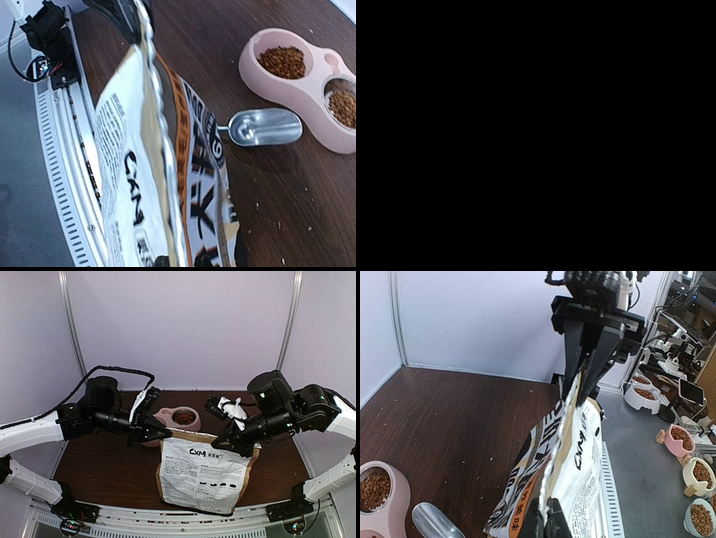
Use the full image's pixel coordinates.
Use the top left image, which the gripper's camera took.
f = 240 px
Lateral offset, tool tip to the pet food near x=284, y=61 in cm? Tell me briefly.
Roughly 20.2 cm right.
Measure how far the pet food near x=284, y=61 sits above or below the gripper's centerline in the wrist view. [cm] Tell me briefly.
Moving 5.0 cm up aligns it.
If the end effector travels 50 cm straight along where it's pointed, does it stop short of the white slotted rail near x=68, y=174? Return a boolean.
False
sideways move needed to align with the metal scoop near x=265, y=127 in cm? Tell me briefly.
Approximately 13.4 cm right.
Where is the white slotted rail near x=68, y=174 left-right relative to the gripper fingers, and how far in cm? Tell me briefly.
20.1 cm left.
